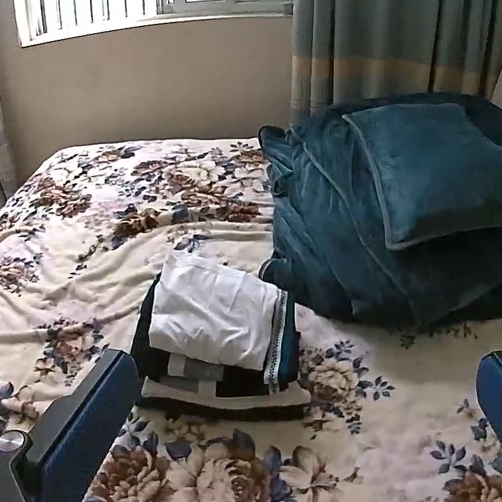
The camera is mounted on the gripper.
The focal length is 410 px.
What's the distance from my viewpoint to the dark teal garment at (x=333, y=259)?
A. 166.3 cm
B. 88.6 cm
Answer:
B.
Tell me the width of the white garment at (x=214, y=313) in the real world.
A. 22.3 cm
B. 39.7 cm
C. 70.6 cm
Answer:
A.
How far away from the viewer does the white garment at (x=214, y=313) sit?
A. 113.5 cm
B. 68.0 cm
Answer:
B.
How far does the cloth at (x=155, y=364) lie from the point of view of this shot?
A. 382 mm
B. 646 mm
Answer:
B.
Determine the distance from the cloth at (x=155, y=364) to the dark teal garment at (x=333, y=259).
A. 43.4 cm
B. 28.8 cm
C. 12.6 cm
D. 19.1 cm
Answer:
A.
